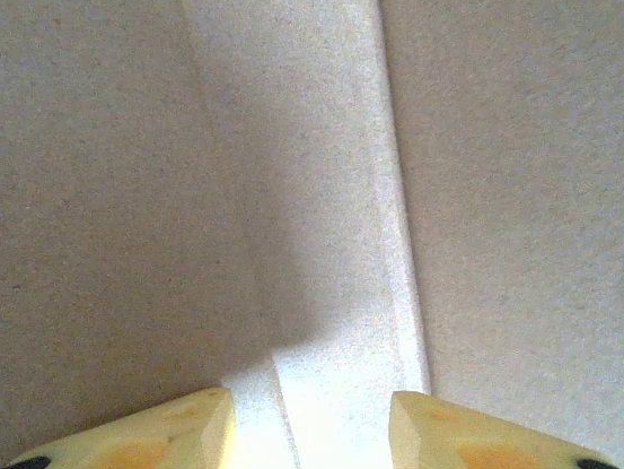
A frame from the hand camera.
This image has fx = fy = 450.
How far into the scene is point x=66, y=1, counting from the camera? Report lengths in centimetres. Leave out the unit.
7.0
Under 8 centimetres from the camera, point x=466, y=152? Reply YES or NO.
NO
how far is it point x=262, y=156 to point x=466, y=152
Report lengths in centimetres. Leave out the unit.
7.5
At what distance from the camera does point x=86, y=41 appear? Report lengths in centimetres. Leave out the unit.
7.2
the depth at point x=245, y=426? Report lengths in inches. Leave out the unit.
3.9
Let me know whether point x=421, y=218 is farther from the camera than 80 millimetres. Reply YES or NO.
YES
